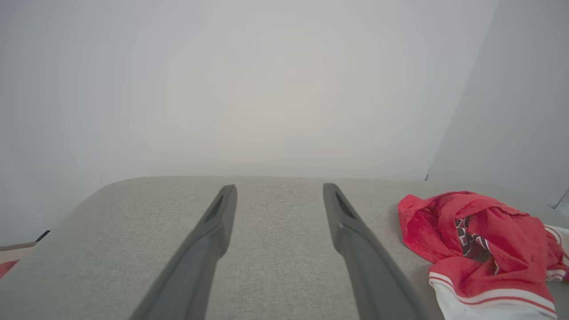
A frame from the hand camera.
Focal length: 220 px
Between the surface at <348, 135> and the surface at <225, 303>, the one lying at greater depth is the surface at <348, 135>.
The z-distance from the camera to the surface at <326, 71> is 58.4 centimetres.
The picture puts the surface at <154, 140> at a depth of 61.9 centimetres.
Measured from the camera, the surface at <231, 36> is 51.3 centimetres away.
